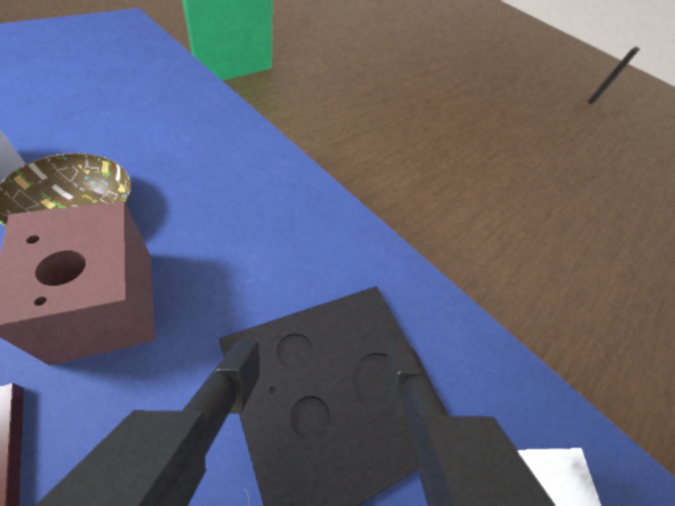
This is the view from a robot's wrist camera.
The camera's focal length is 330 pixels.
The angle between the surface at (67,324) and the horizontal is 90 degrees.
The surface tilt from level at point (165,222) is 0 degrees.
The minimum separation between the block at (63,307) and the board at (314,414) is 2 in.
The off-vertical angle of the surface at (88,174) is 48 degrees.
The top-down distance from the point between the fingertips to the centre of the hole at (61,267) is 8 in.
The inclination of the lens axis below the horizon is 53 degrees.
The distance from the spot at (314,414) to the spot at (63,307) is 8 in.
